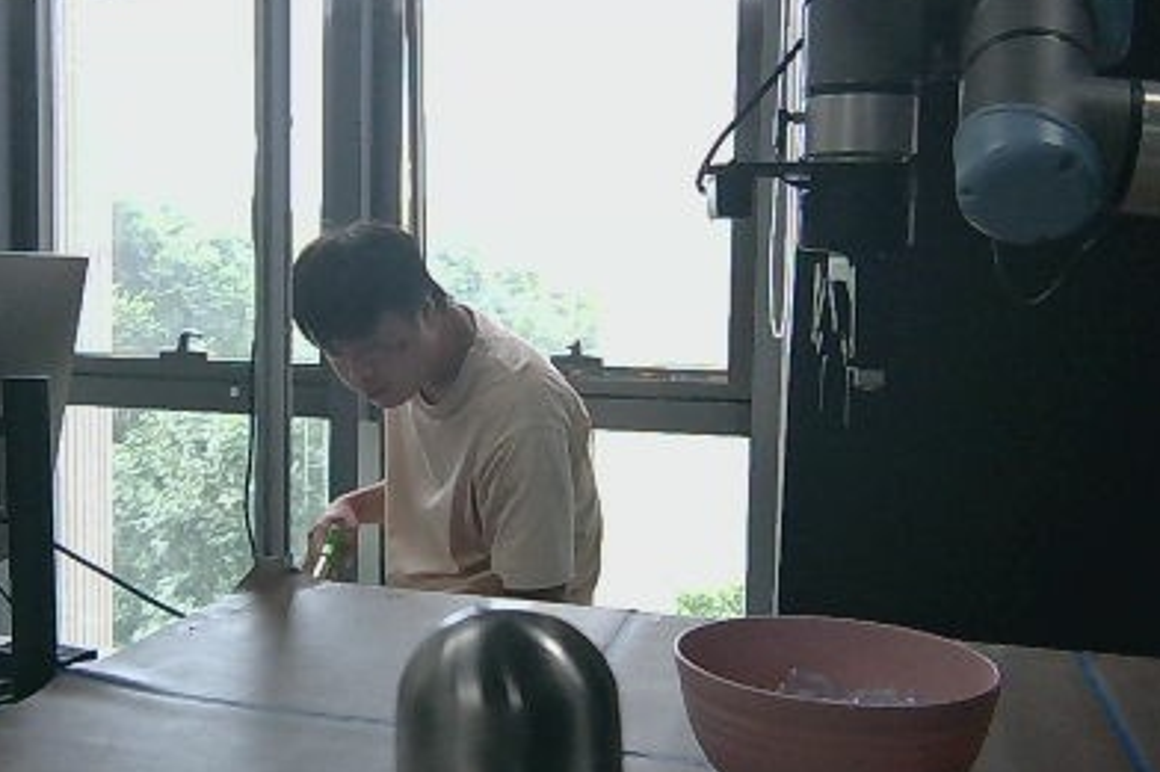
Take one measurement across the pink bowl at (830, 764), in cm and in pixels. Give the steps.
True span ≈ 17.1 cm
Edge pixels: (690, 723), (989, 723)
Apparent span = 989 - 690 = 299 px
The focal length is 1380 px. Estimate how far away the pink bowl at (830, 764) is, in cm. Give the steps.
Depth = focal length × true span / apparent span = 1380 × 17.1 / 299 = 78.9 cm
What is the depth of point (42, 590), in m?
1.258
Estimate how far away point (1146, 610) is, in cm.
215.6
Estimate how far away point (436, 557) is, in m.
2.082
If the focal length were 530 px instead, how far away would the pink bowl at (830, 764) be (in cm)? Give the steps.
Depth = focal length × true span / apparent span = 530 × 17.1 / 299 = 30.3 cm
